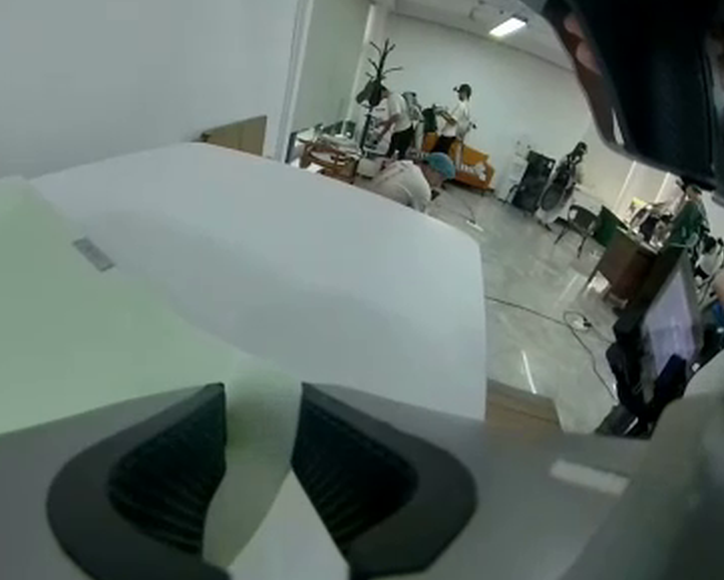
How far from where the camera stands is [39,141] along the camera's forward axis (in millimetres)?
273

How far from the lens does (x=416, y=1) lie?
3620mm

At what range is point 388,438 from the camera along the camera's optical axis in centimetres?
7.6

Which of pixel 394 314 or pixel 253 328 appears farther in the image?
pixel 394 314

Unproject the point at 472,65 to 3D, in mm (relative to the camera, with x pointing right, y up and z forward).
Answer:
(1986, 3386, 4102)

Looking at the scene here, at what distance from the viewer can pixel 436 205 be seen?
3.730m

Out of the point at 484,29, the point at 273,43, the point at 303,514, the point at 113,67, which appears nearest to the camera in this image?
the point at 303,514

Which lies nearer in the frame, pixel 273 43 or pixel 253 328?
pixel 253 328

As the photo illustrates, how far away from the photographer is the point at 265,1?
0.776m

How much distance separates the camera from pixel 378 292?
31.4 centimetres

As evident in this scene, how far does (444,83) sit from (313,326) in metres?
5.311

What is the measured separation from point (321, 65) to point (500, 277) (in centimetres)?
238.4

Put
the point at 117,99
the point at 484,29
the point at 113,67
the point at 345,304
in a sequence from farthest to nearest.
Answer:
the point at 484,29 → the point at 117,99 → the point at 113,67 → the point at 345,304

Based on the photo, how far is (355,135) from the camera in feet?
13.812

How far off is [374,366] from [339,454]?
0.157 metres

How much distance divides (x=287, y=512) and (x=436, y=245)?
0.377 metres

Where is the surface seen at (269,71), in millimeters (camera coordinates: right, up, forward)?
(-346, 944, 1045)

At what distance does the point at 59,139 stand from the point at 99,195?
24.0 cm

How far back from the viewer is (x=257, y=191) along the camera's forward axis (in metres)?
0.411

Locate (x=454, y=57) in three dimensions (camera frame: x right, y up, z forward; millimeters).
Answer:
(1708, 3524, 4058)

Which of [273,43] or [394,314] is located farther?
[273,43]

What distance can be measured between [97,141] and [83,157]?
1.94 inches

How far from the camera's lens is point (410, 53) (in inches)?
158.91
